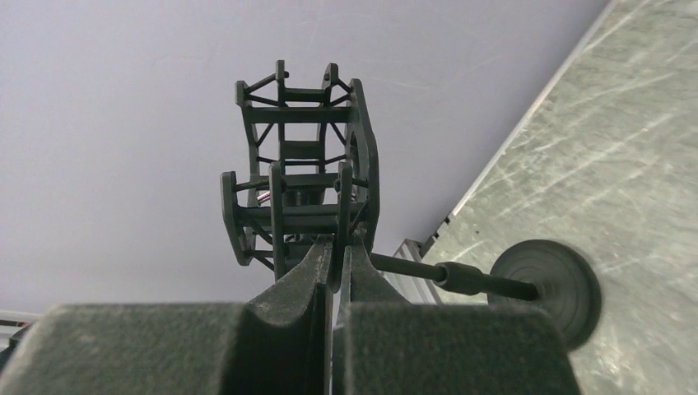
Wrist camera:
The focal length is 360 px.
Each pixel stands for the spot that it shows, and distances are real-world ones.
Q1. Measure the straight-line distance from pixel (265, 73) to pixel (211, 149). A rough figure will do. Tell me briefly.
A1. Best guess: 11 centimeters.

Q2. Measure the straight-line distance from pixel (485, 207) to pixel (518, 296). A rough figure will do. Tell me briefly.
A2. Best guess: 16 centimeters.

Q3. Measure the straight-line distance from pixel (168, 319) to pixel (588, 327). A rough figure will do. Tell me briefly.
A3. Best guess: 37 centimeters.

